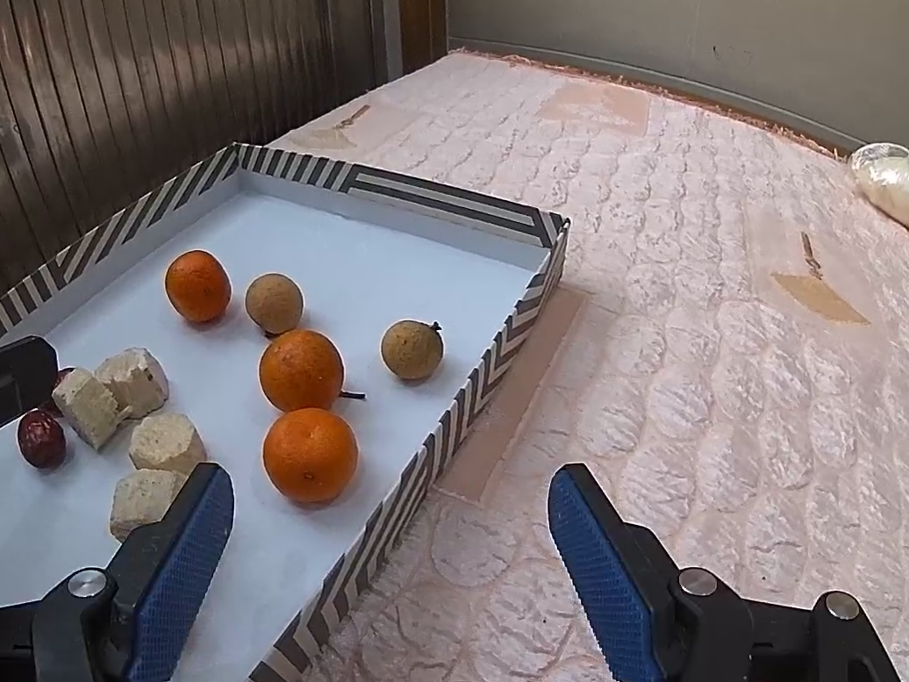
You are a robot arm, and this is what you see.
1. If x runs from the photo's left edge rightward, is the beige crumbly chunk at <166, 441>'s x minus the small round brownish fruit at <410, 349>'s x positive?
no
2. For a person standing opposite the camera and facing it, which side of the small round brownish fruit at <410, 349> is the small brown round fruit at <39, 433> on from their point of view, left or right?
right
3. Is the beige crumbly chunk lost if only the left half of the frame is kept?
no
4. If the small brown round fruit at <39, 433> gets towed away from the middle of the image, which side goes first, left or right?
left
